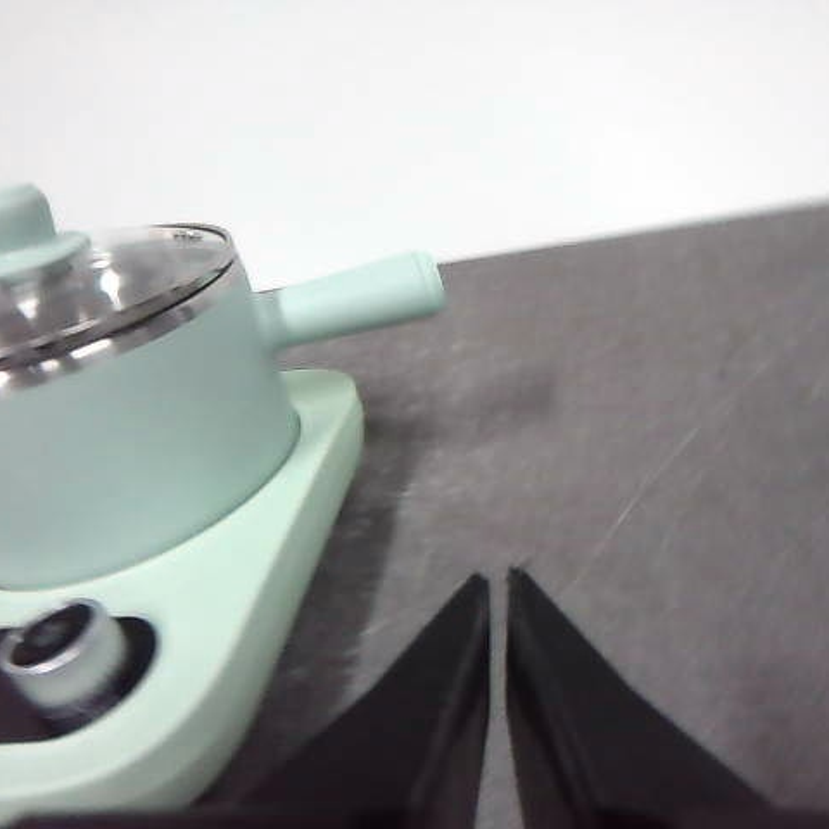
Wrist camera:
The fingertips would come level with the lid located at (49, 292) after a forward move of 0.203 meters.
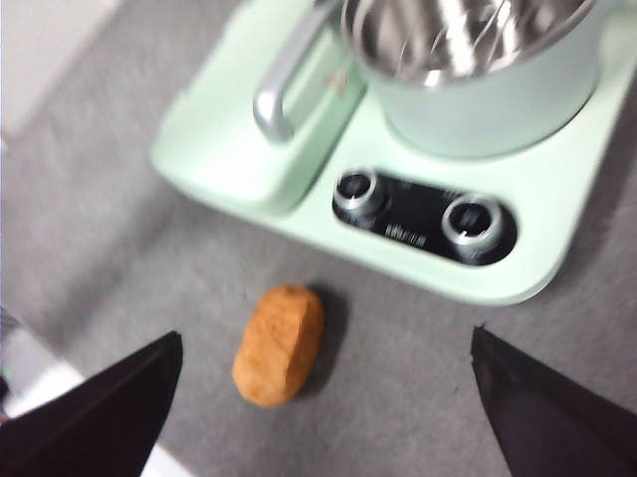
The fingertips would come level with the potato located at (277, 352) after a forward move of 0.163 meters.
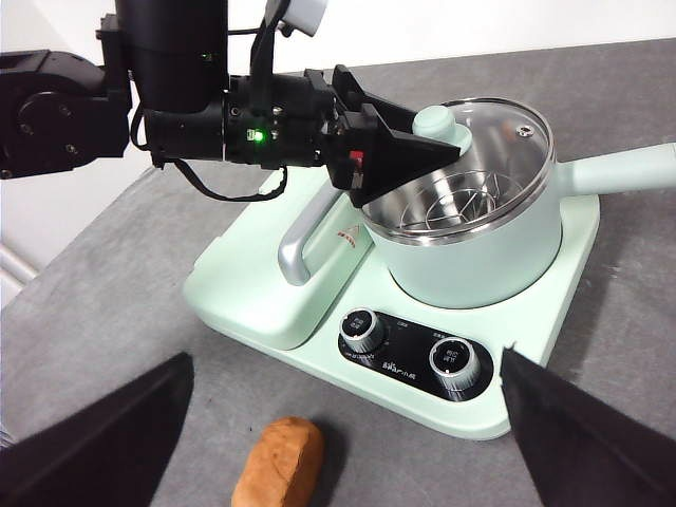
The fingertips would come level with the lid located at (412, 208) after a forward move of 0.283 meters.
